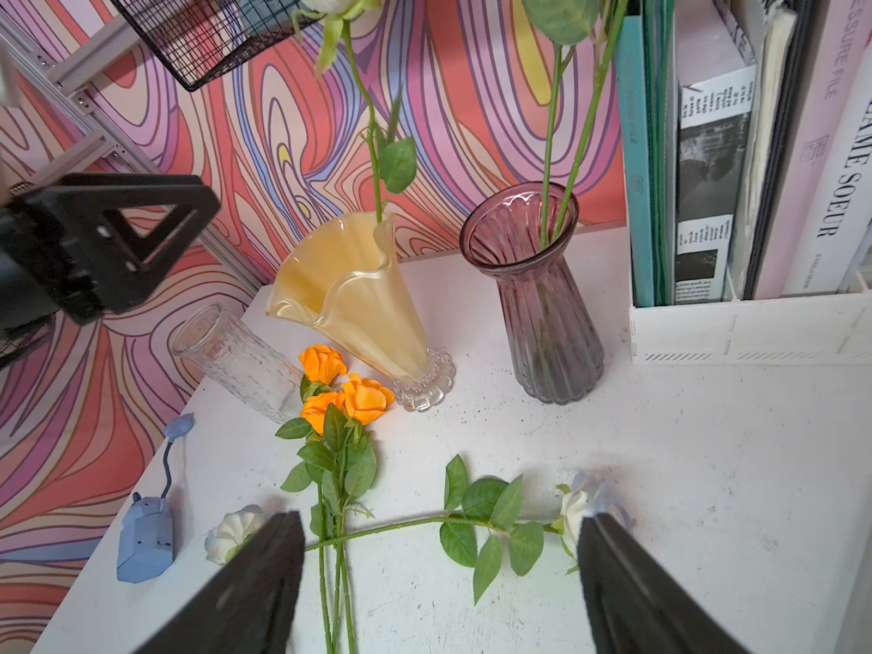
Query: If the creamy yellow vase at <340, 289> is dragged toward the blue book at <630, 69>, which side of the creamy yellow vase at <340, 289> leads, right or left?
Result: Right
Query: When swapping the creamy yellow vase at <340, 289> and the blue book at <630, 69>, which object travels toward the right of the frame: the creamy yellow vase at <340, 289> or the blue book at <630, 69>?
Result: The creamy yellow vase
